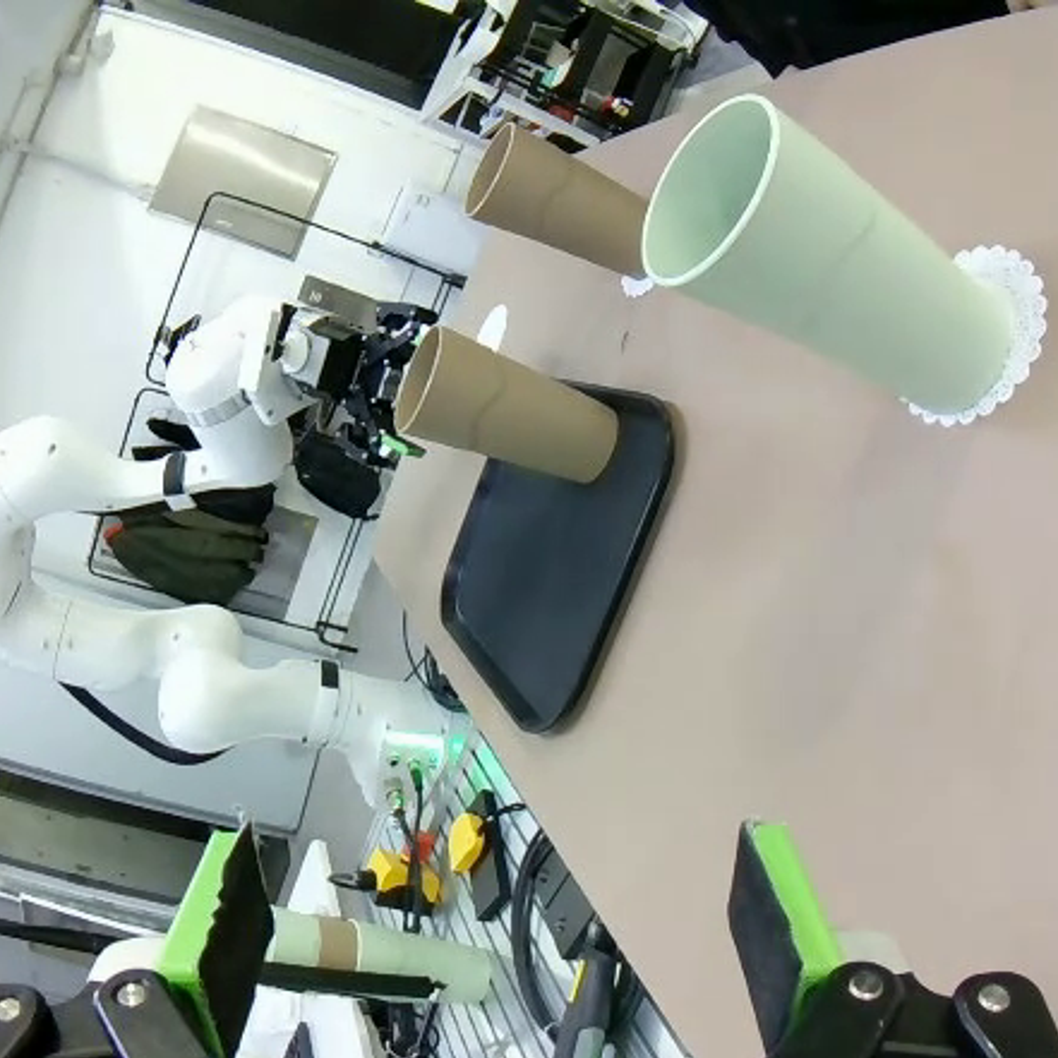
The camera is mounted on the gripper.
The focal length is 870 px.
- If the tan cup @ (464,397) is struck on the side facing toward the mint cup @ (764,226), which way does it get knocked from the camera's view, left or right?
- left
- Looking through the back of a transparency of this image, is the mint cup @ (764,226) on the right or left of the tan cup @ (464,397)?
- left
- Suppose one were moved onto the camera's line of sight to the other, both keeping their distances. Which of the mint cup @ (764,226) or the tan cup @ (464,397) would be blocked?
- the tan cup
